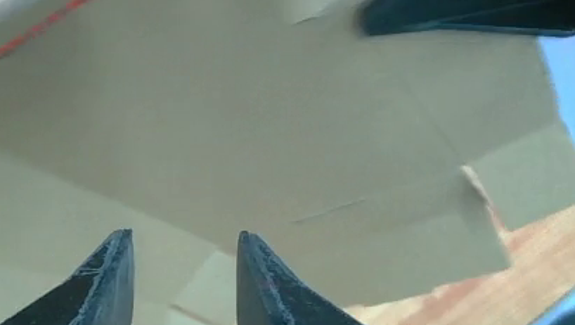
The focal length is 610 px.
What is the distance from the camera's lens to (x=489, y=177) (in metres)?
0.397

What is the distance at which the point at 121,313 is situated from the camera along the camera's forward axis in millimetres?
118

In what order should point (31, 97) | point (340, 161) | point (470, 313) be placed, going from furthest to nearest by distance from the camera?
point (470, 313) > point (340, 161) > point (31, 97)

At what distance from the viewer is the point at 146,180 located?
1.125 ft

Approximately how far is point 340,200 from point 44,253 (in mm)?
191

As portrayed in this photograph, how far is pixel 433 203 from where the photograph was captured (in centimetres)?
42.9

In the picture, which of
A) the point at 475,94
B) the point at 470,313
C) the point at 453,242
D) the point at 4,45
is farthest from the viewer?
the point at 470,313

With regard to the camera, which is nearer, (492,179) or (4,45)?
(4,45)

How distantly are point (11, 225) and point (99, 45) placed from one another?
0.143m

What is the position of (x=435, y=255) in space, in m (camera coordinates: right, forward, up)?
(0.106, 0.470, -0.069)

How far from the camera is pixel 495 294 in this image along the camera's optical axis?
0.656 meters

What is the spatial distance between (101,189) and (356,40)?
0.171m

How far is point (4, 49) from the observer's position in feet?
0.732

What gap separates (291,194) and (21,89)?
0.623 ft

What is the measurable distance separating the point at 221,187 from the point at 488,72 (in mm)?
159

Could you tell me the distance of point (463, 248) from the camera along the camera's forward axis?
1.520 feet

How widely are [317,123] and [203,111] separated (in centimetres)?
5.9

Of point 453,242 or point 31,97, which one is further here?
point 453,242

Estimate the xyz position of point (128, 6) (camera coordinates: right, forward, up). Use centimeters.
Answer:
(-5.7, 21.4, 5.6)

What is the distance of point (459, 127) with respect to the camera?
34.2 cm

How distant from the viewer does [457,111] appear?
32.6 cm

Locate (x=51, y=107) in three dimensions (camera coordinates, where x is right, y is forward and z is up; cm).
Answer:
(-10.6, 26.1, 2.5)

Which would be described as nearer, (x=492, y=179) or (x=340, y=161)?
(x=340, y=161)
